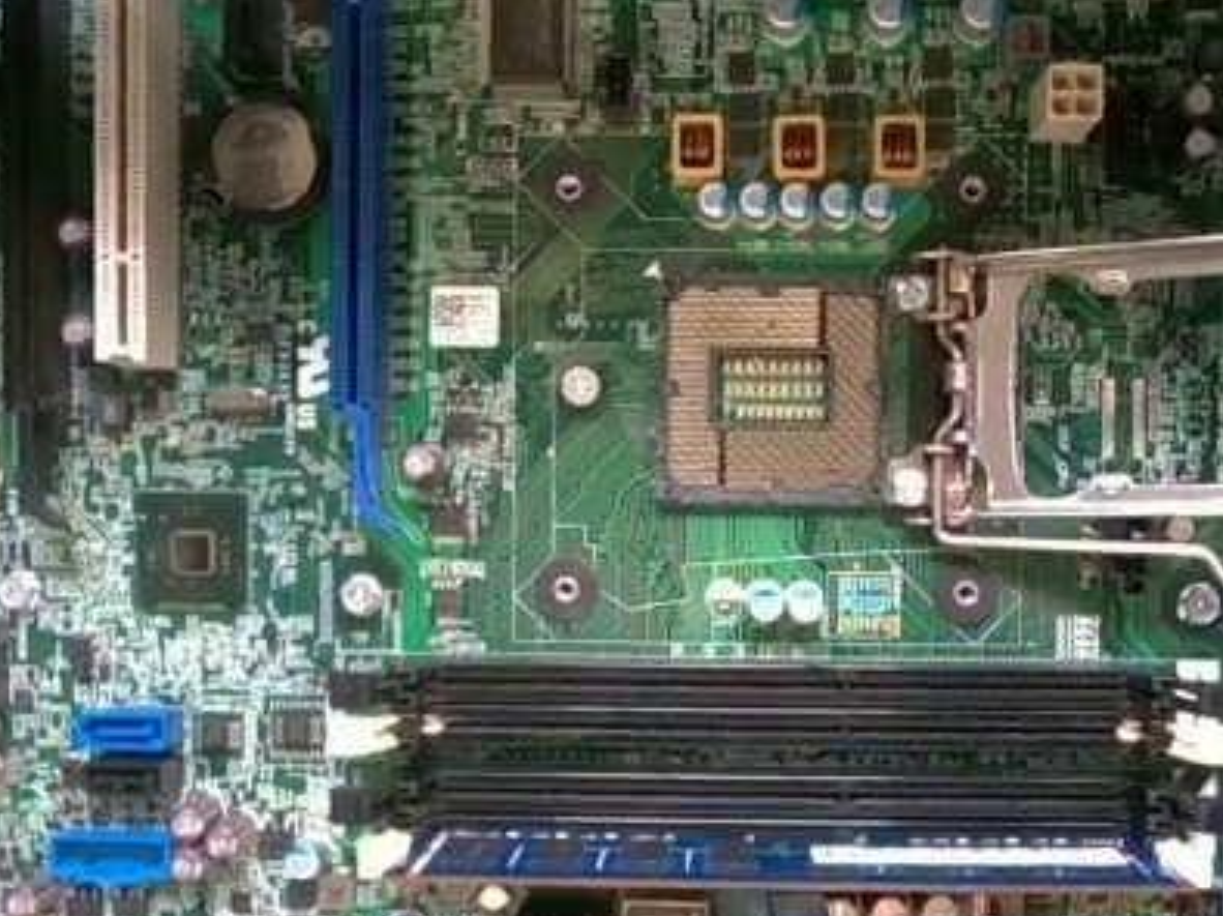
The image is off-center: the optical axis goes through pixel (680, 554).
Please state where the processor socket is relative to the camera as three numbers (x, y, z) in mm, using axes x right, y down, z forward.
Answer:
(16, -32, 230)
quick one: x, y, z of the ram from the camera in mm? axes x right, y down, z forward.
Answer:
(-11, 54, 218)
